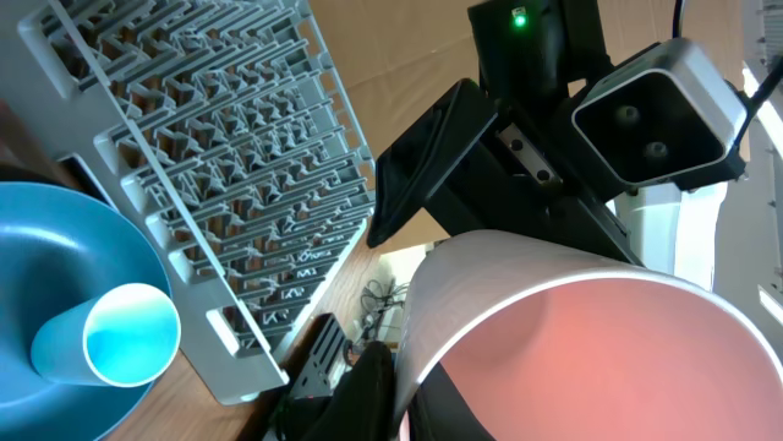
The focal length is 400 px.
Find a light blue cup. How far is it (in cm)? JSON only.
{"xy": [107, 344], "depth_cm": 33.6}
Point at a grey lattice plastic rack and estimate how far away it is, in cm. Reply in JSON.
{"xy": [184, 92], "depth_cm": 50.1}
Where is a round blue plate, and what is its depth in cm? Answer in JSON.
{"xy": [77, 251], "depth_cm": 34.8}
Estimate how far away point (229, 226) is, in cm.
52.0
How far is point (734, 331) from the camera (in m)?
0.08
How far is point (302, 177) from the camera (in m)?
0.70
